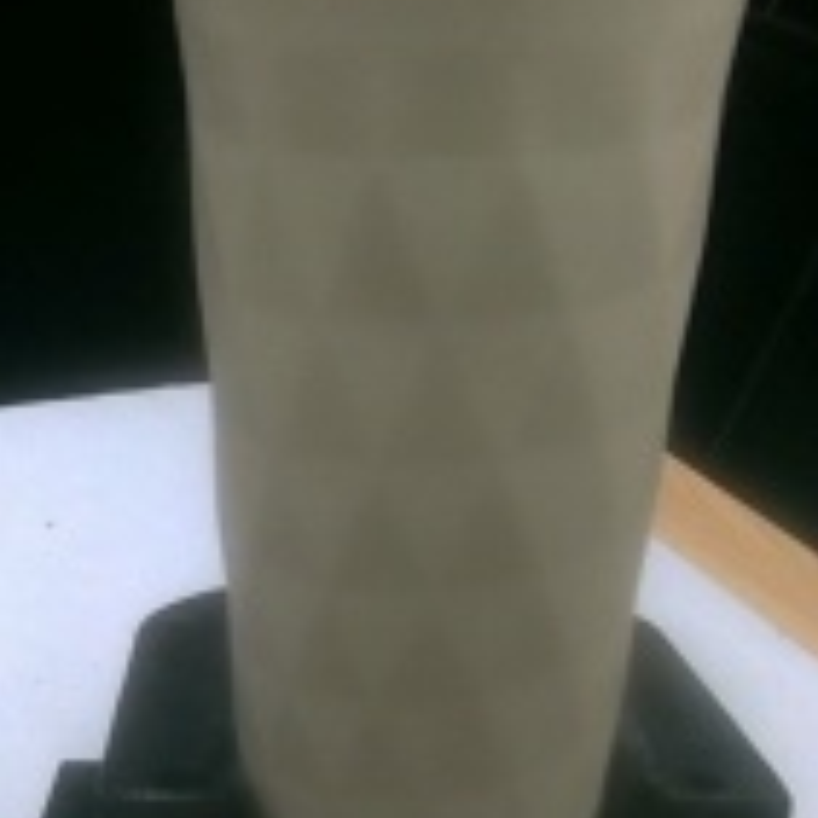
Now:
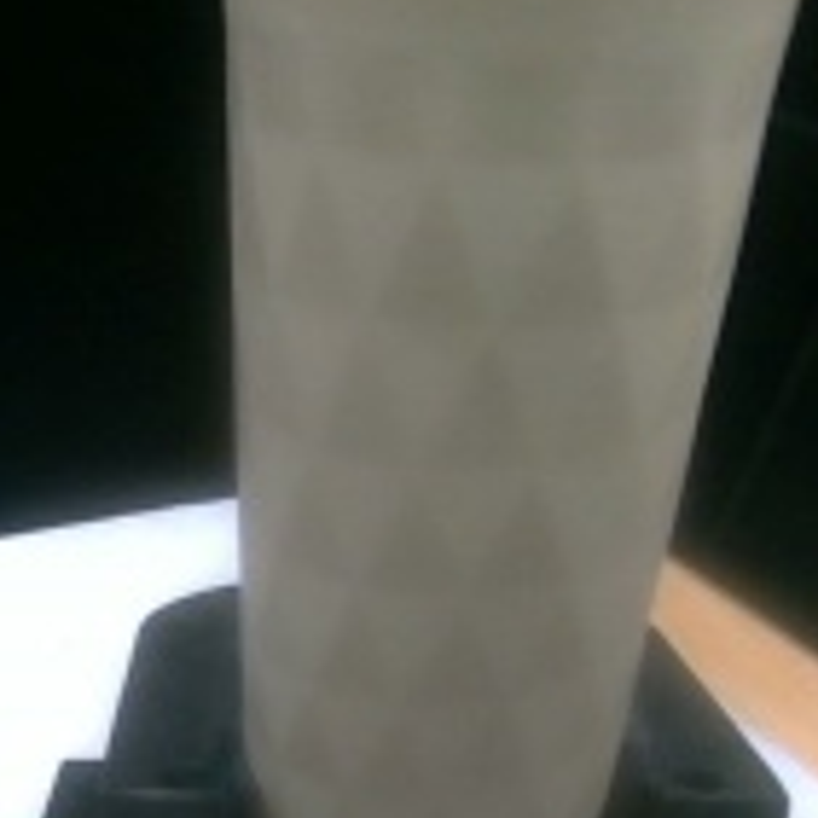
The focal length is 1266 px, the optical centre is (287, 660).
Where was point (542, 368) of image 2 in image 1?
moved
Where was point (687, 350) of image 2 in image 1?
on the gripper
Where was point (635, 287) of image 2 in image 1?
on the gripper
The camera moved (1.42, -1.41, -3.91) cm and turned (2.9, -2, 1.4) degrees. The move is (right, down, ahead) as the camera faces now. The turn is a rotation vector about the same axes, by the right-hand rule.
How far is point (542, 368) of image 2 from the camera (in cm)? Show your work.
Same point in image 1: it moved, so can't triangulate
Depth ≈ 5.8 cm
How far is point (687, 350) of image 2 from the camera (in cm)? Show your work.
Same point in image 1: it moves with the camera, so can't triangulate
Depth ≈ 6.1 cm
